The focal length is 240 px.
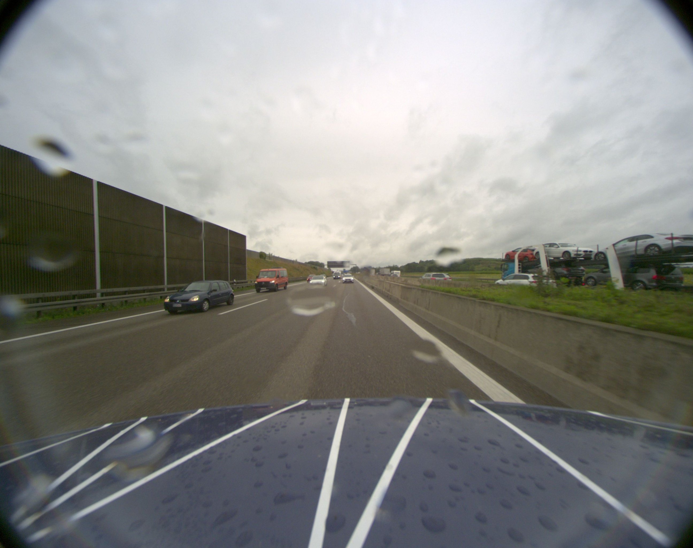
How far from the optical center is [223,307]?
44.4ft

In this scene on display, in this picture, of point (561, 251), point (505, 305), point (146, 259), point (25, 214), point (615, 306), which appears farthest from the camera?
point (561, 251)

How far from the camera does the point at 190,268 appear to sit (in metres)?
21.5

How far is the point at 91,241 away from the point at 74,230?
920 mm

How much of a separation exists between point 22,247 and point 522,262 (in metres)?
32.4

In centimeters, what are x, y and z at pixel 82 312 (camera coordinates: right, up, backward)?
(-1270, -173, -1164)

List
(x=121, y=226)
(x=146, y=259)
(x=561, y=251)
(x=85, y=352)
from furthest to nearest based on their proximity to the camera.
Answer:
(x=561, y=251) → (x=146, y=259) → (x=121, y=226) → (x=85, y=352)

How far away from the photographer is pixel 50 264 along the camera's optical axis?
11.5 meters

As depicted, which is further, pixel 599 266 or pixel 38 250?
pixel 599 266

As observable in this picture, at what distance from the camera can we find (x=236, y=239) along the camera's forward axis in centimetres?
3036

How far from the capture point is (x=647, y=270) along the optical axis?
13153 mm

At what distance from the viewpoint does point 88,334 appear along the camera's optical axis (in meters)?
7.81

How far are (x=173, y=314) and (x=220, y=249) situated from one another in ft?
57.5

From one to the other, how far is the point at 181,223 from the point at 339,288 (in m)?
15.4

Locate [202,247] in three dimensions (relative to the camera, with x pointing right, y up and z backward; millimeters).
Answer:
(-13954, 2821, -23377)

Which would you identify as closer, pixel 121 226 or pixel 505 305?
pixel 505 305

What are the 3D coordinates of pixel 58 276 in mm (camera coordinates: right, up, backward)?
(-14014, 40, -11784)

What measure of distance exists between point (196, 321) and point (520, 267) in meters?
25.9

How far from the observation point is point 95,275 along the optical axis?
44.5 ft

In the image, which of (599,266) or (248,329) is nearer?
(248,329)

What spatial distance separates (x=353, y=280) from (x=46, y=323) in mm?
34789

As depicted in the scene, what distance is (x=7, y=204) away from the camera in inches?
396

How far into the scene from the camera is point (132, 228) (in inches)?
624
